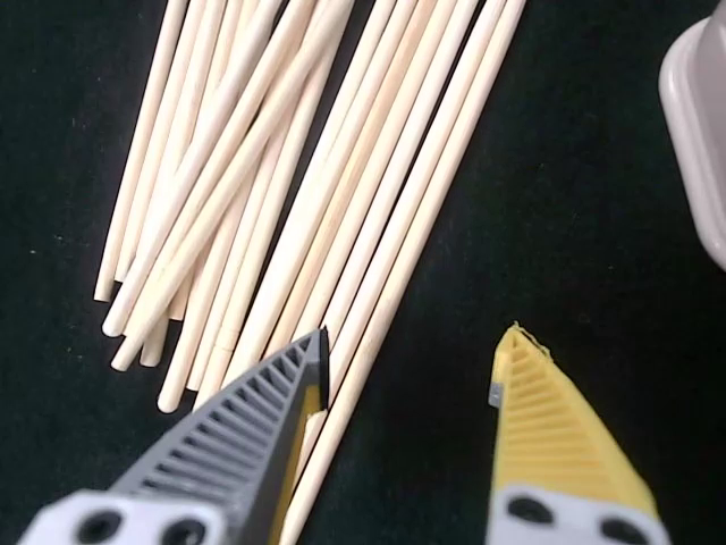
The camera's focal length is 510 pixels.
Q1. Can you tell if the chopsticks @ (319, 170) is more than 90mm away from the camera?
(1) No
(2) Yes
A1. 2

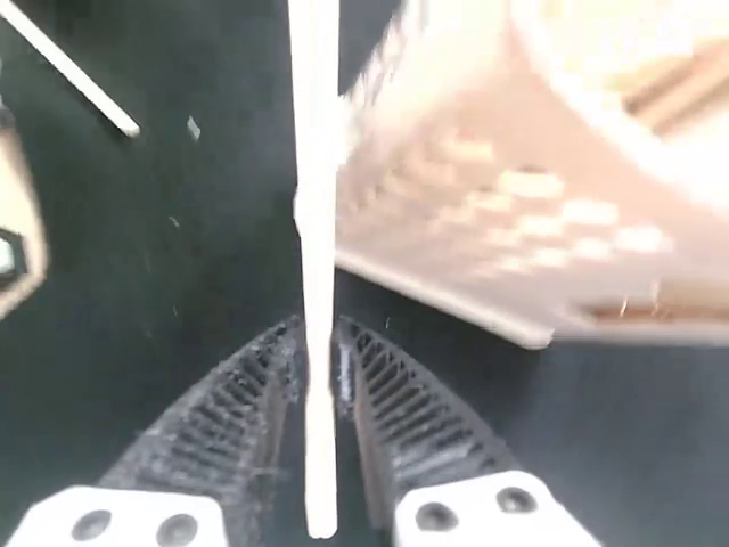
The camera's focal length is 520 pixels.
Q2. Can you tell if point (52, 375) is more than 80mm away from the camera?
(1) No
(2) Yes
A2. 2

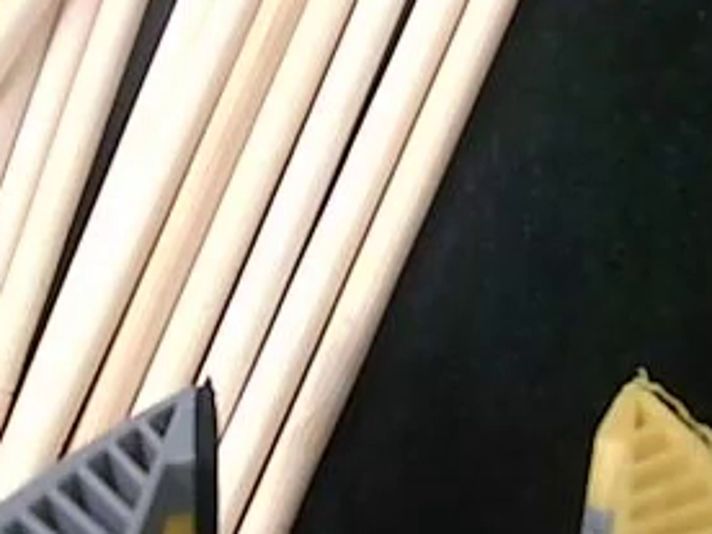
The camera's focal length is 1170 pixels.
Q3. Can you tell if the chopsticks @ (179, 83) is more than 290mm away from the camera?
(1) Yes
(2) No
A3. 2

